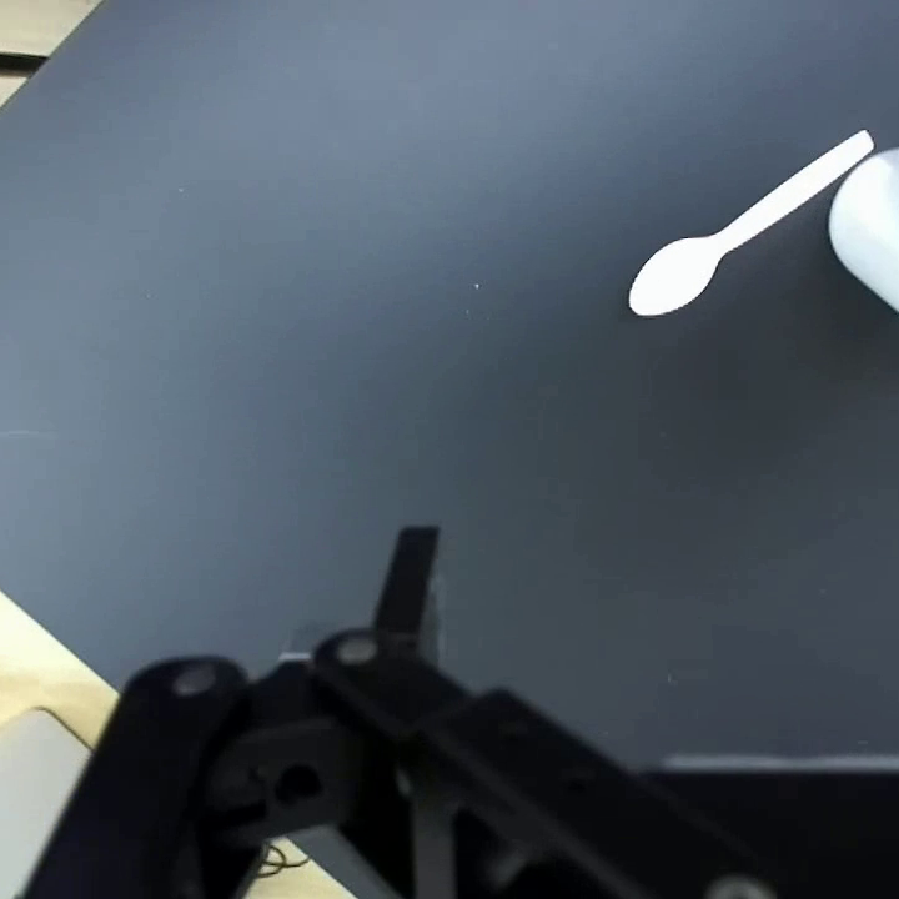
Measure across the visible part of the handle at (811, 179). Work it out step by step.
Physical size ≈ 9.0 cm
Edge pixels: (722, 244), (870, 137)
Size in the image = √((870 - 722)² + (244 - 137)²) = 183 px
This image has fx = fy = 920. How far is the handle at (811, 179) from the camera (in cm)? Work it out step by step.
Distance from the camera = focal length × physical size / size in the image = 920 × 9.0 / 183 = 45.2 cm
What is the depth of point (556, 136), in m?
0.470
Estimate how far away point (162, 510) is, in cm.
55.8
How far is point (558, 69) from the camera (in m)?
0.458
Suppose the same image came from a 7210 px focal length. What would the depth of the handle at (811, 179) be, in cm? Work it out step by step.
Distance from the camera = focal length × physical size / size in the image = 7210 × 9.0 / 183 = 354.6 cm
